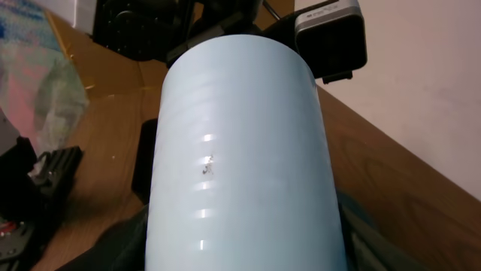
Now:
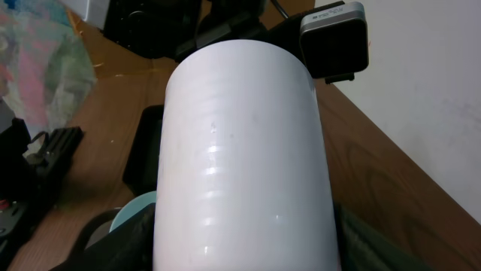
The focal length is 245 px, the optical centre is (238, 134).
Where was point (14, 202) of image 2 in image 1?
[22, 223]
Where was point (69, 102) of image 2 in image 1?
[60, 126]
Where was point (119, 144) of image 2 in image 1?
[120, 159]
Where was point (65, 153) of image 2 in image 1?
[67, 172]
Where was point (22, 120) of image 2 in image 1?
[27, 139]
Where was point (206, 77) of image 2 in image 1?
moved
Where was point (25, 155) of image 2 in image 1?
[30, 174]
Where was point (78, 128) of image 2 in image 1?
[77, 147]
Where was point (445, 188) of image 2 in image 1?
[436, 167]
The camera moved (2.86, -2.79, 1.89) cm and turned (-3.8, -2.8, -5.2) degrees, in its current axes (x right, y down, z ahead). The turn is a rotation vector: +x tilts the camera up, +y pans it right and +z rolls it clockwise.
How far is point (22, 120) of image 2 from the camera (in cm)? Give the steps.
Same point in image 1: (27, 139)
Lens distortion: small
With the camera's turn undone = (27, 139) rotated by (3.8, 2.8, 5.2) degrees = (47, 105)
Shift in x = 47 − 22 = 25 px
Pixels from centre = 47 − 238 = -191 px
Depth = (focal length × move right − pixels from centre × move ahead) / shift = (245 × 2.86 − (-191) × 1.89) / 25 = (700.7 − (-360.99)) / 25 = 1061.69 / 25 = 42.5 cm
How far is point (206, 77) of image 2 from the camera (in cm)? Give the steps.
Same point in image 1: it moved, so can't triangulate
Depth ≈ 9.0 cm
